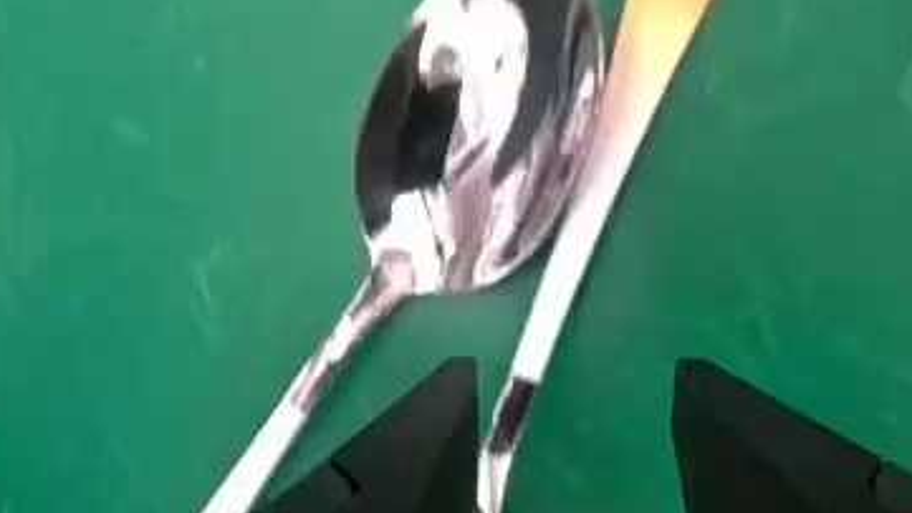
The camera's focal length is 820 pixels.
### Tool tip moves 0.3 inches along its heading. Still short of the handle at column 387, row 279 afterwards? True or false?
True.

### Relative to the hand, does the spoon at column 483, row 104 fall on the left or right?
left

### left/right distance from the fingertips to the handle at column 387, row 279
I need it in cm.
left by 2.7

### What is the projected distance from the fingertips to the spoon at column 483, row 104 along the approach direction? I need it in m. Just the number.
0.021

